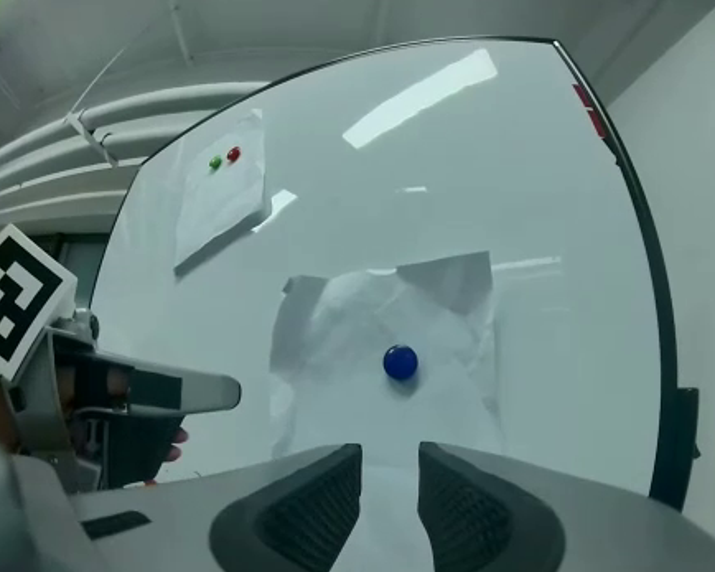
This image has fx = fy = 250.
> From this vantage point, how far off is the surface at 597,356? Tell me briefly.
Depth: 14.2 centimeters.
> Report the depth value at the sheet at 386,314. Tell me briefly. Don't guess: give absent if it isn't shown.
Maybe 22.1 centimeters.
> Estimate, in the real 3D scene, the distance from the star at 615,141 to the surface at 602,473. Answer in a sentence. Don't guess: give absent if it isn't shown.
absent
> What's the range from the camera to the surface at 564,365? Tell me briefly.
Close to 15.2 centimeters.
